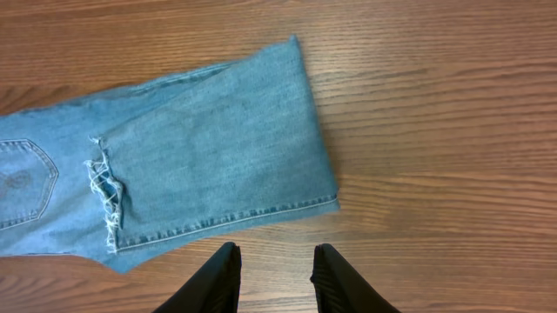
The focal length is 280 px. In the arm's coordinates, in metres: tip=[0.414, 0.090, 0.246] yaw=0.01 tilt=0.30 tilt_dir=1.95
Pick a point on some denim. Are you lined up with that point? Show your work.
Denim: pixel (175, 160)
Spot straight below the gripper: (299, 154)
Gap right in the image ~ -0.153 m
Gap up in the image ~ -0.010 m
Image right, in the arm's axes = (cos(yaw), sin(yaw)) = (cos(0.01), sin(0.01)) = (1.000, 0.010)
Image up, in the arm's axes = (-sin(yaw), cos(yaw)) = (-0.010, 1.000)
Move = gap right * image right + gap up * image up = -0.153 * (1.000, 0.010) + (-0.010) * (-0.010, 1.000) = (-0.153, -0.012) m
New position = tip + move = (0.414, 0.090) + (-0.153, -0.012) = (0.261, 0.078) m
Length of the move = sqrt((-0.153)**2 + (-0.012)**2) = 0.153 m
Lined up (within 0.02 m)? 0.153 >= 0.02, so no
